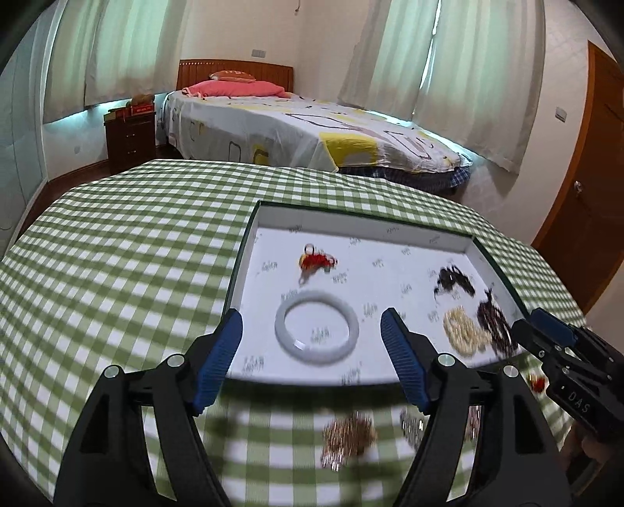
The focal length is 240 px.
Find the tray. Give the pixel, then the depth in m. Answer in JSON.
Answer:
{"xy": [429, 230], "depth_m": 0.314}

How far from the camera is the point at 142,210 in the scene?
28.2 cm

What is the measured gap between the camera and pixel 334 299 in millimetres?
212

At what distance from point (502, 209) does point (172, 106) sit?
2.57 m

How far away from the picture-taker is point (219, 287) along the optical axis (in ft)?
0.69

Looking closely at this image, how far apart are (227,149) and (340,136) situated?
1.611 ft

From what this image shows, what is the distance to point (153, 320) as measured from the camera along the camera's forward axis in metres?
0.17

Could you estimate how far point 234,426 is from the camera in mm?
119

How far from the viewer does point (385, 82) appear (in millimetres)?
1531

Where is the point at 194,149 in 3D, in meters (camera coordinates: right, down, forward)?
(-0.653, -0.558, 1.124)

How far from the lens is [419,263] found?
293 millimetres

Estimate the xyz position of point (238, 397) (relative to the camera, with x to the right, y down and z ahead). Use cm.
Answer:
(-5.0, 9.9, 13.6)

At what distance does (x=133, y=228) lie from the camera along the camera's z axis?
24.7cm

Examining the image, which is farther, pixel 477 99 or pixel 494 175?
pixel 494 175

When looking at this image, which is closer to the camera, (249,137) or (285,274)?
(285,274)

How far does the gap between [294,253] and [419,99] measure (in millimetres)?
1902

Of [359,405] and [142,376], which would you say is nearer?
[142,376]

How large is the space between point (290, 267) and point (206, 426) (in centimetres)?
17.1
